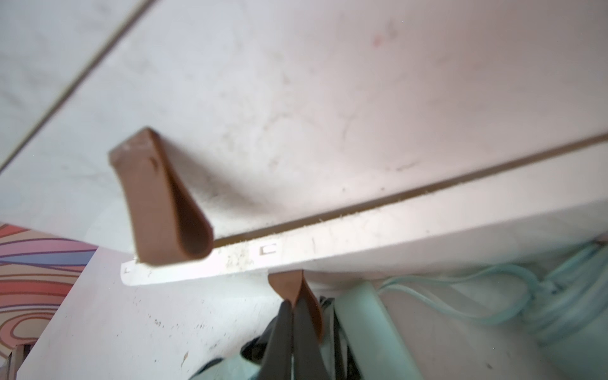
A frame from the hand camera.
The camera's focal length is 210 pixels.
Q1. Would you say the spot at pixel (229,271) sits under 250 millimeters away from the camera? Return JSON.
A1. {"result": true}

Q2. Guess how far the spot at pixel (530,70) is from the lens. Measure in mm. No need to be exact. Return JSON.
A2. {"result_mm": 41}

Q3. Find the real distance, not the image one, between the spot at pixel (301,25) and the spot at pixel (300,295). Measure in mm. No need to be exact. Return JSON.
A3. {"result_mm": 90}

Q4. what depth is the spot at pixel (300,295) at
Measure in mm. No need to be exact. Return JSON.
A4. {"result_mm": 93}

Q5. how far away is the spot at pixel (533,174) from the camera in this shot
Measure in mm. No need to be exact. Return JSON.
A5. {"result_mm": 58}

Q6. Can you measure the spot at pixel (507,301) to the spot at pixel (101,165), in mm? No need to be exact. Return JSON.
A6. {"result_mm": 176}

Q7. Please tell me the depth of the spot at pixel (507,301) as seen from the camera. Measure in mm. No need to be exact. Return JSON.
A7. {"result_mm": 102}

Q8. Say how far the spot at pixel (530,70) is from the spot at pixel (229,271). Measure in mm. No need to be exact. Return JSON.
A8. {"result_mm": 116}

